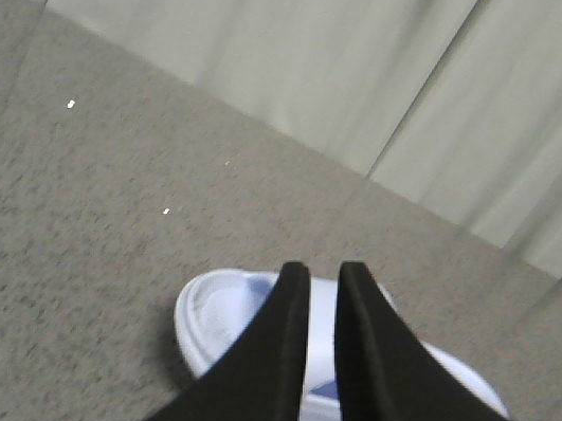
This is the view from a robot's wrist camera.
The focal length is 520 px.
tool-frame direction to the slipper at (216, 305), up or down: down
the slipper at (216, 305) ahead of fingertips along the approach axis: 0.149 m
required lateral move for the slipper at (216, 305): left
